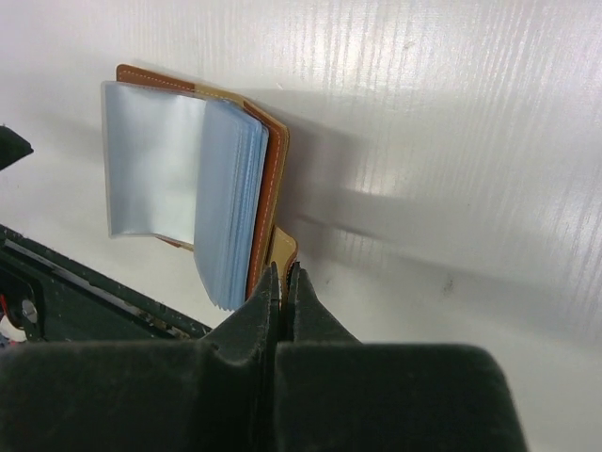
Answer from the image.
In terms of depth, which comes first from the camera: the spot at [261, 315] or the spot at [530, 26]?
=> the spot at [261, 315]
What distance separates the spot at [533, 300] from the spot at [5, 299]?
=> approx. 52.5 centimeters
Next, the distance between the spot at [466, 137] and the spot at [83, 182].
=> approx. 28.4 centimeters
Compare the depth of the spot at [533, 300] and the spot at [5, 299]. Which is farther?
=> the spot at [5, 299]
